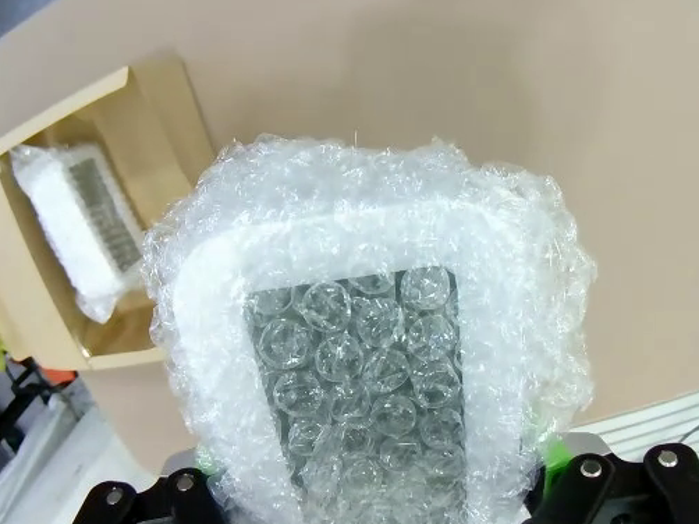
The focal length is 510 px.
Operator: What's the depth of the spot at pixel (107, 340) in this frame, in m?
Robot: The spot at pixel (107, 340) sits about 0.484 m away.
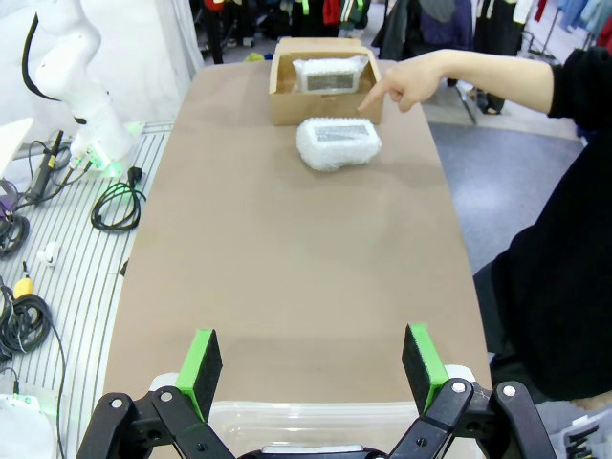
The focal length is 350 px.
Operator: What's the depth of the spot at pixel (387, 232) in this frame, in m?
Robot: The spot at pixel (387, 232) sits about 0.590 m away.
